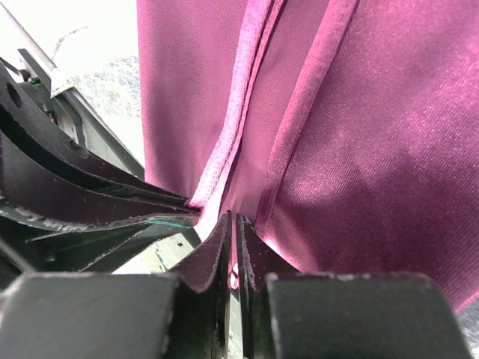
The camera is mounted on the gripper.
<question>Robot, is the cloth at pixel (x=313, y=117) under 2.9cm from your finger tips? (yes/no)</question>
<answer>no</answer>
